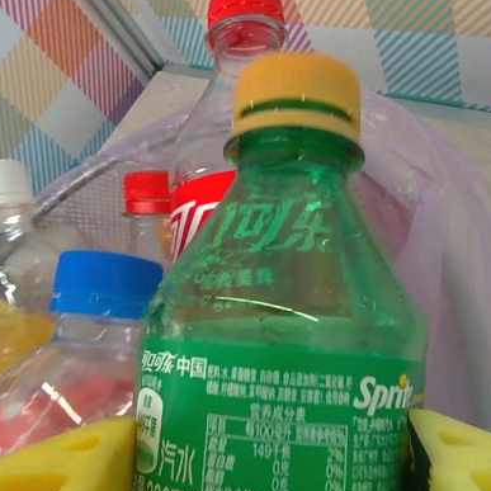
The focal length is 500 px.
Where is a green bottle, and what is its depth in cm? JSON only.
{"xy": [283, 367], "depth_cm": 7.4}
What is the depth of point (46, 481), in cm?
7.0
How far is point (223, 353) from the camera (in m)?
0.077
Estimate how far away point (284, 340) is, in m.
0.076
